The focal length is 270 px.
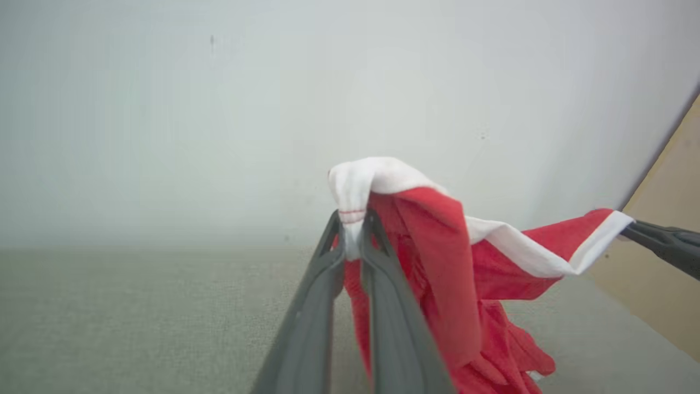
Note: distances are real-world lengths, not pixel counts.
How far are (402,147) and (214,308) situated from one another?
428 mm

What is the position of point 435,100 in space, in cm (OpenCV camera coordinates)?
(17.0, -17.3, 51.7)

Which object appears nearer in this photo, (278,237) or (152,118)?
(152,118)

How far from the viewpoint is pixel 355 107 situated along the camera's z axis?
47.1 cm

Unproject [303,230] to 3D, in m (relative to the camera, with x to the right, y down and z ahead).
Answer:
(-0.093, 0.087, 0.553)

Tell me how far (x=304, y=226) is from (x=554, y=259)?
45.4 centimetres

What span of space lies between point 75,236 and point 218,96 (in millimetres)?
336

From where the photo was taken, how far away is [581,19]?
0.532 m

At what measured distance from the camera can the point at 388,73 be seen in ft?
1.517

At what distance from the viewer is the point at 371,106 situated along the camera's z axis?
48.0 cm

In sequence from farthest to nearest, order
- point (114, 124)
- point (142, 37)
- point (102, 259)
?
point (114, 124)
point (142, 37)
point (102, 259)

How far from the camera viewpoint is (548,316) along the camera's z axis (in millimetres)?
343

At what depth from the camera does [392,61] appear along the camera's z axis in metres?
0.455

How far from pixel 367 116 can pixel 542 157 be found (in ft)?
1.714

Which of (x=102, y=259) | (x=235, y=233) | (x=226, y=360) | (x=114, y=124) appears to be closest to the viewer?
(x=226, y=360)

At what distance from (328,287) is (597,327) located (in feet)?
1.592

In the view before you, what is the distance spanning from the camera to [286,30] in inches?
15.13

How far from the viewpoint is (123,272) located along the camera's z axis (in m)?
0.242

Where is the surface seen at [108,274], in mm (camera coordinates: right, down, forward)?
(-222, 79, 236)

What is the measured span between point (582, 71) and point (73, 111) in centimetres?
97.9

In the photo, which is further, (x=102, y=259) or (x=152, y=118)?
(x=152, y=118)

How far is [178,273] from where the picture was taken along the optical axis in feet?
0.841

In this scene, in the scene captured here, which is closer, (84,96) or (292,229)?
(84,96)
